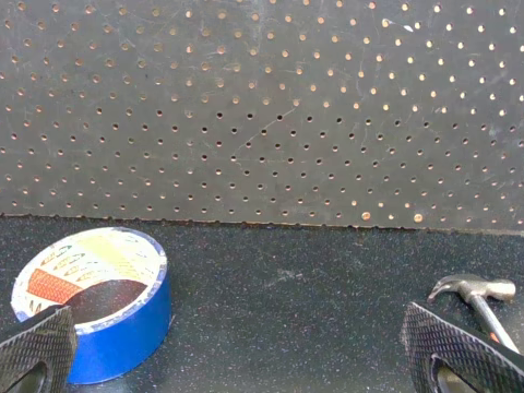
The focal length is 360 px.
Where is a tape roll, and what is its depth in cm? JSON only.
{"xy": [99, 271], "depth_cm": 26.9}
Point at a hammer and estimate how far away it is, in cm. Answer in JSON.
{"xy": [471, 285], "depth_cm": 27.2}
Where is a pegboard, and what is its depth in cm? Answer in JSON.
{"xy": [366, 114], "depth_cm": 30.3}
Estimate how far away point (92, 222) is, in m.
0.341
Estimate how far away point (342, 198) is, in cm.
33.4
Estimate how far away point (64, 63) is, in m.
0.288
